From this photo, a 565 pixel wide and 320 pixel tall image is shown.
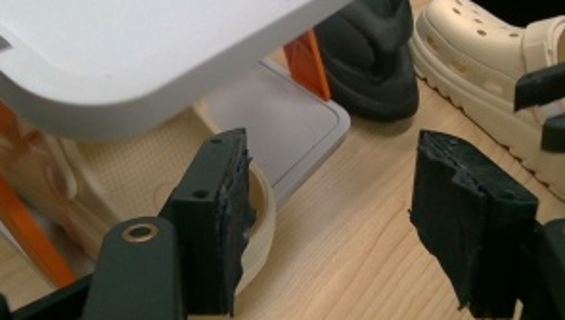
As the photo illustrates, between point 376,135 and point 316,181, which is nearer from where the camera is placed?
point 316,181

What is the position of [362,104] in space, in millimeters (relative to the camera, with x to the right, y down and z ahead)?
(68, -47, 348)

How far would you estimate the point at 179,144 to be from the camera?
24.4cm

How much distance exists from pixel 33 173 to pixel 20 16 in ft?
0.427

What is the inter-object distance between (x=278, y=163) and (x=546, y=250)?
0.793ft

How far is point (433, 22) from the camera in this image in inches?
15.90

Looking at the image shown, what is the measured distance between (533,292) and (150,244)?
66 millimetres

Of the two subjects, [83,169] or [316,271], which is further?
[316,271]

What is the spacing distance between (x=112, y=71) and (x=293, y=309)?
0.191m

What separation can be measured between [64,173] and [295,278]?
0.145 m

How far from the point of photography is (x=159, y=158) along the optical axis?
242 millimetres

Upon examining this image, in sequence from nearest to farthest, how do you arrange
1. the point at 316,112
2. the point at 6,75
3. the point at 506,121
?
the point at 6,75
the point at 316,112
the point at 506,121

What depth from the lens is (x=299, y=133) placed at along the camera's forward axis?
0.326m

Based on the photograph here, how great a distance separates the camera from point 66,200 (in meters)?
0.205

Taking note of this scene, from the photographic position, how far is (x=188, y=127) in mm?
243

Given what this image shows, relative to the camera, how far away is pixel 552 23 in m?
0.343

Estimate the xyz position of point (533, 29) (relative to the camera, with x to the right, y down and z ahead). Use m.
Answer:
(0.217, -0.113, 0.351)

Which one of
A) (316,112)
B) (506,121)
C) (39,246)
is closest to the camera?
(39,246)

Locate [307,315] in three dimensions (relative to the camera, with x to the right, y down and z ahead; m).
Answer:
(0.015, 0.092, 0.247)

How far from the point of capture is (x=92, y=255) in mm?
214

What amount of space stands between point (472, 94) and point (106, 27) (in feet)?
1.193

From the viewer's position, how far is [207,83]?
0.114m

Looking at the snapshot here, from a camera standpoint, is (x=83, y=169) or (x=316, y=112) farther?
(x=316, y=112)
